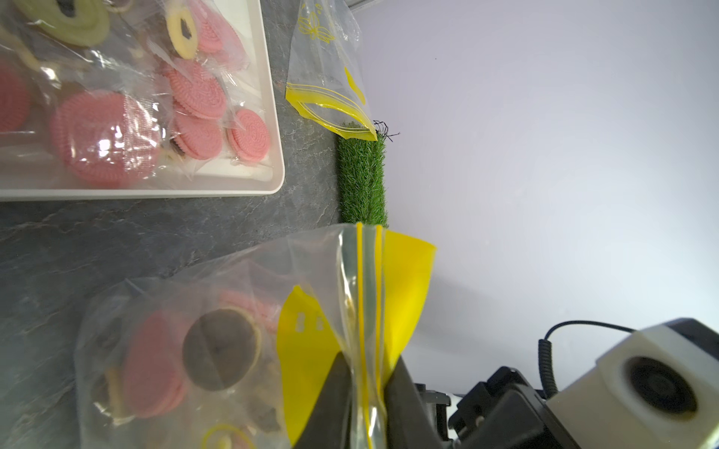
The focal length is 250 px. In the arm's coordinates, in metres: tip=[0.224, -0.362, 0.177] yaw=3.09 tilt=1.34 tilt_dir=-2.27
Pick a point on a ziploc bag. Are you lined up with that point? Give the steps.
Ziploc bag: pixel (325, 88)
Where the gripper would land if lowered vertically: (112, 357)
Gap right in the picture ≈ 0.111 m
Gap up in the picture ≈ 0.303 m
Picture right, in the arm's axes = (cos(yaw), sin(yaw)) = (cos(3.09), sin(3.09)) = (-0.999, 0.052)
Picture up, in the arm's axes = (-sin(yaw), cos(yaw)) = (-0.052, -0.999)
Move = gap right · picture right + gap up · picture up = 0.111 · (-0.999, 0.052) + 0.303 · (-0.052, -0.999) = (-0.127, -0.297) m
Target = tip + move = (0.224, -0.362) + (-0.127, -0.297) = (0.097, -0.659) m
Distance to move = √((-0.127)² + (-0.297)²) = 0.323 m
Lined up (within 0.02 m)? 0.323 ≥ 0.02, so no
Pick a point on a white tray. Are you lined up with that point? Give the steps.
White tray: pixel (221, 178)
Where the gripper would land if lowered vertically: (112, 357)
Gap right in the picture ≈ 0.027 m
Gap up in the picture ≈ 0.127 m
Picture right, in the arm's axes = (cos(yaw), sin(yaw)) = (cos(3.09), sin(3.09)) = (-0.999, 0.052)
Picture up, in the arm's axes = (-sin(yaw), cos(yaw)) = (-0.052, -0.999)
Move = gap right · picture right + gap up · picture up = 0.027 · (-0.999, 0.052) + 0.127 · (-0.052, -0.999) = (-0.034, -0.125) m
Target = tip + move = (0.224, -0.362) + (-0.034, -0.125) = (0.190, -0.487) m
Distance to move = √((-0.034)² + (-0.125)²) = 0.130 m
Lined up (within 0.02 m)? 0.130 ≥ 0.02, so no
